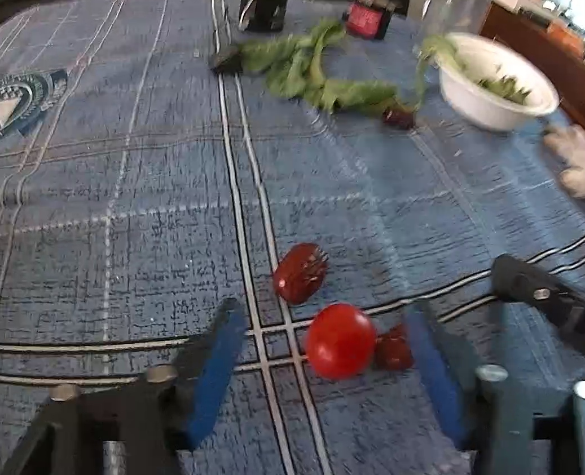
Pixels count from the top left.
Checking the black box at pixel (263, 8) against the red tomato at pixel (340, 341), the farther from the camera turns out to be the black box.
Behind the small red date at pixel (391, 346), at a greater camera distance, sits the spot at pixel (247, 264), by 3 cm.
As far as I can tell, the wrinkled red date at pixel (299, 280) is 16 cm from the camera.
The distance from the camera to the spot at pixel (431, 269) is 19 cm.
The z-distance from the camera to the spot at pixel (368, 129) is 26 cm.
In the real scene, the small red date at pixel (391, 346) and the black box at pixel (263, 8) are separated by 37 cm, point to point.
Relative to the camera, the spot at pixel (310, 412) sits at a depth of 13 cm.
The depth of the spot at pixel (426, 249) is 20 cm.
